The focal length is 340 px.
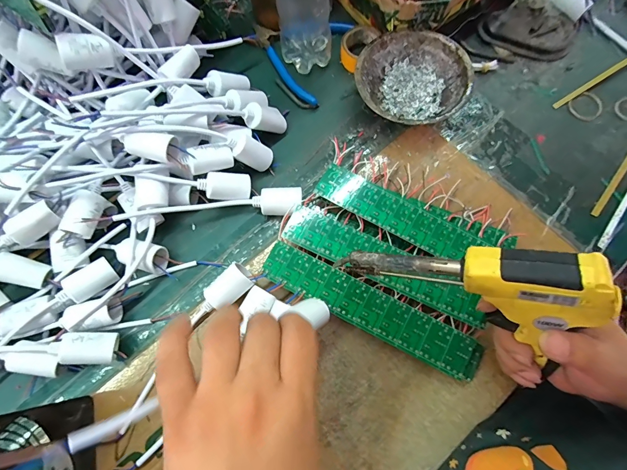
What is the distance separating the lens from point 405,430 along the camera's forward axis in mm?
310

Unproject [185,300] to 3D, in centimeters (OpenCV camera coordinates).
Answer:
(-13.2, 6.7, 35.5)

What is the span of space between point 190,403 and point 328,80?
0.391m

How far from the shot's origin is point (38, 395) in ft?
1.071

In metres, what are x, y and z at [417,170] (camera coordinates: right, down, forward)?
(0.117, -0.072, 0.385)

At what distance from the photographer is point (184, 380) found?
0.603 feet

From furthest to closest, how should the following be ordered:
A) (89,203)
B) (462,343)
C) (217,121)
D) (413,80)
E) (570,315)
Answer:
(413,80) → (217,121) → (89,203) → (462,343) → (570,315)

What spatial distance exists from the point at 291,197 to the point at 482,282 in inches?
8.03

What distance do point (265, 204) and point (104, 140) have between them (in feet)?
0.590

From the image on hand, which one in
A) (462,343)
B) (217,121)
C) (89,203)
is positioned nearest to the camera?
(462,343)

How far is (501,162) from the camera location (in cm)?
39.4

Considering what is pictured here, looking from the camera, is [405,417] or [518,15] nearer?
[405,417]

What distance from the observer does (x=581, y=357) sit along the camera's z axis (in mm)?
228

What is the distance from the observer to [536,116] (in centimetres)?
40.9

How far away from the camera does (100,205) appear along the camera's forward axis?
0.343 metres

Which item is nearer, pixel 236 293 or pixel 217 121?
pixel 236 293

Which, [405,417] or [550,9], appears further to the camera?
[550,9]

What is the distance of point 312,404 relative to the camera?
0.603ft

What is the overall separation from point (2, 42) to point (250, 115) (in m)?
0.236

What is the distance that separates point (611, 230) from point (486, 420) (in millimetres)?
231

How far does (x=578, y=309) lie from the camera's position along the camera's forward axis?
8.57 inches

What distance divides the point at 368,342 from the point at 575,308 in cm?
17.1

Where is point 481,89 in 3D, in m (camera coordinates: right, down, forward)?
(0.205, -0.177, 0.418)
